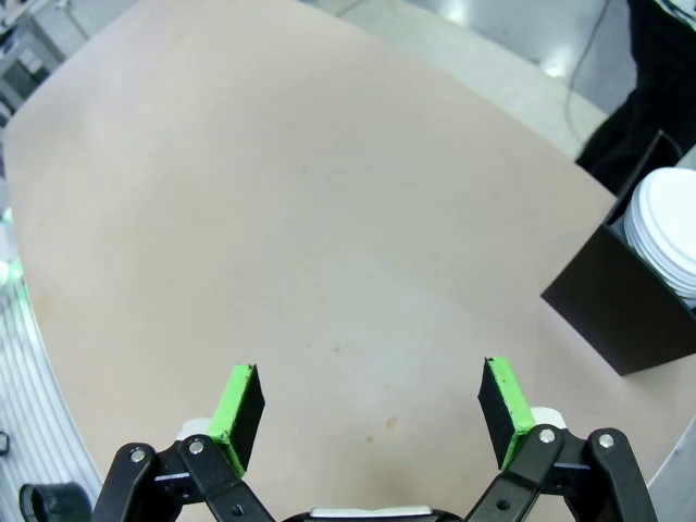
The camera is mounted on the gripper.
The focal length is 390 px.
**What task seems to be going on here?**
A robot gripper seems to be getting ready to take a round white item from a stack.

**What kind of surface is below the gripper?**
A plain beige tabletop

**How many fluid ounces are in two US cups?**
16 fluid ounces

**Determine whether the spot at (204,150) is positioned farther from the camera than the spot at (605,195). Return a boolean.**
true

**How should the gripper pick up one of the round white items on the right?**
Grip it gently by its edges

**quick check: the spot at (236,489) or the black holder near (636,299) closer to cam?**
the spot at (236,489)

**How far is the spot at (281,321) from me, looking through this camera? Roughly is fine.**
36 centimeters

